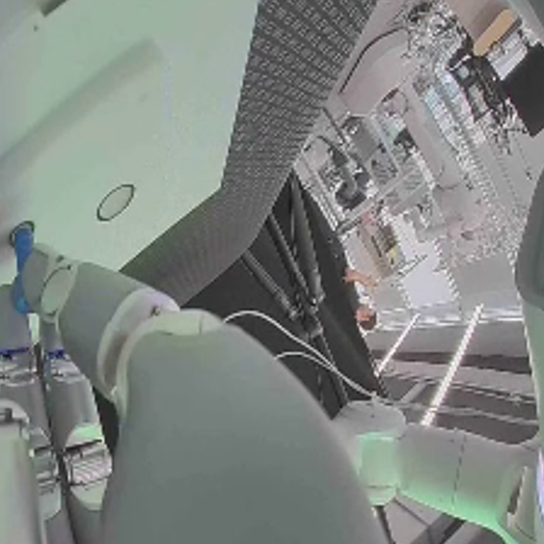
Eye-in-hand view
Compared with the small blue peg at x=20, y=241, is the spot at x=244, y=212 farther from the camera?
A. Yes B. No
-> A
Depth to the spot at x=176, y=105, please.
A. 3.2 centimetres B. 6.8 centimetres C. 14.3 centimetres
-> C
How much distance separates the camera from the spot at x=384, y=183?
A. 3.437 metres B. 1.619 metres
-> A
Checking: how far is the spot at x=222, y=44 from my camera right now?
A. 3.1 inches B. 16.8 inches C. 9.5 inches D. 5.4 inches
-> D
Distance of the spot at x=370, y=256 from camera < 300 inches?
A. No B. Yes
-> B
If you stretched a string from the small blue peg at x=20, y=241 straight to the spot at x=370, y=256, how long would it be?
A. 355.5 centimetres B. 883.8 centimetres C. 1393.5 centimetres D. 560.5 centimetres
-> A
